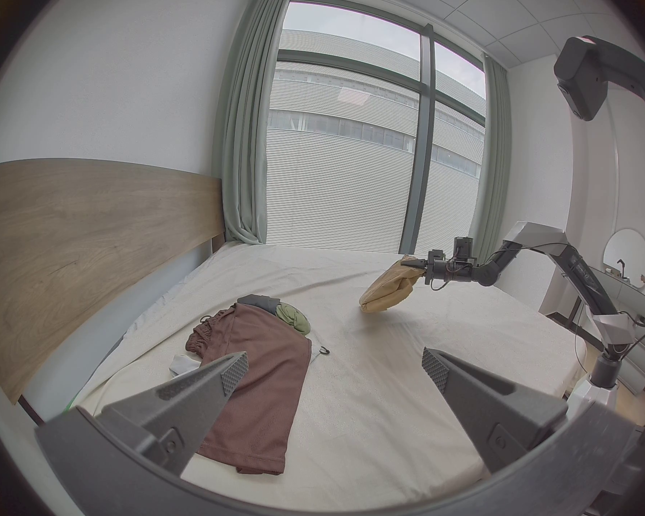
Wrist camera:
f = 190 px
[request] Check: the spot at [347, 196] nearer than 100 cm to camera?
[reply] no
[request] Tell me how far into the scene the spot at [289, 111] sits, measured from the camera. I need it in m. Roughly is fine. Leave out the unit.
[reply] 1.25
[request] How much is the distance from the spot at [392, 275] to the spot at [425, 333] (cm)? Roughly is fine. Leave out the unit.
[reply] 26
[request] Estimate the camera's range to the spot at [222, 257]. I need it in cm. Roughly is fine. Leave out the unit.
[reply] 104
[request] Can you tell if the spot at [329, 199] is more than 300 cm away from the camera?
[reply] no
